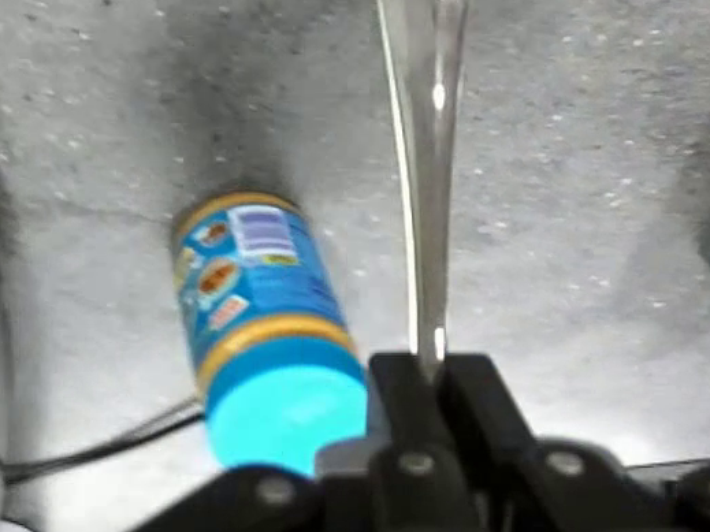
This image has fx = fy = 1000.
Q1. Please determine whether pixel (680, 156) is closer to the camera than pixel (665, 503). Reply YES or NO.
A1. NO

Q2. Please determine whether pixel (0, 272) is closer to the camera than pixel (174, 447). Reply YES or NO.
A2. YES

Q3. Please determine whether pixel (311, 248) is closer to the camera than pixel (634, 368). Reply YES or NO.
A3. YES

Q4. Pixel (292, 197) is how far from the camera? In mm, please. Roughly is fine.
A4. 514 mm

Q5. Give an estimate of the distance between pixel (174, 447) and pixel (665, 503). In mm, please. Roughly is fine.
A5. 510 mm

